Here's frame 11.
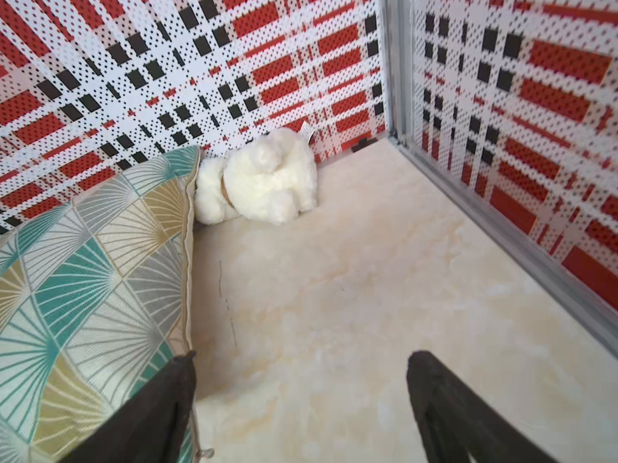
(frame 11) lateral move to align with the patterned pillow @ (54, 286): Left 24.6 cm.
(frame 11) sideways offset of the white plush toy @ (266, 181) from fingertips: Left 5.4 cm.
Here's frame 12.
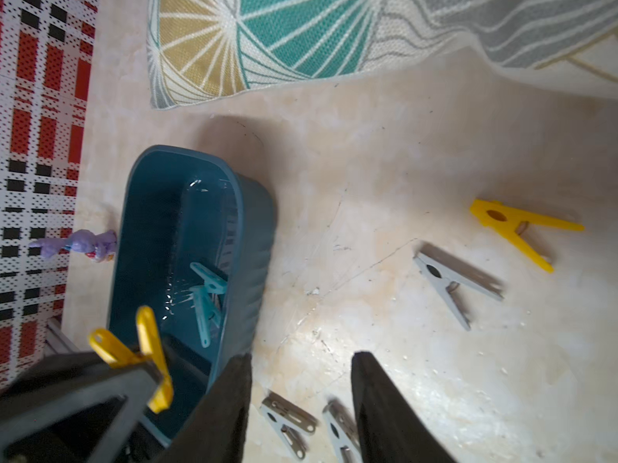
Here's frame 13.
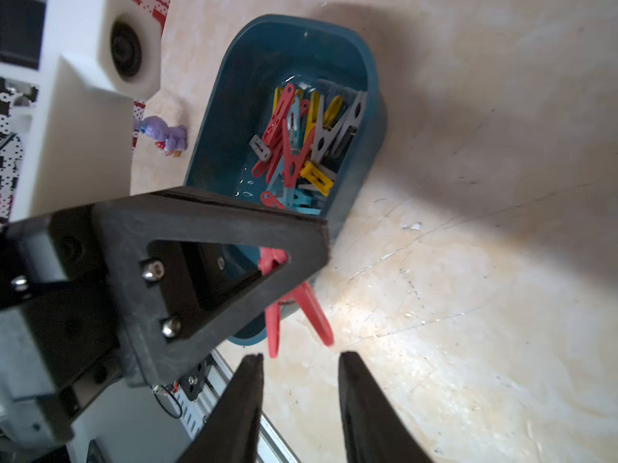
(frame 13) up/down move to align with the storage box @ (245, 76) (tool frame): Up 9.6 cm.
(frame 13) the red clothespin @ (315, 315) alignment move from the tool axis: Right 0.3 cm; up 0.3 cm.
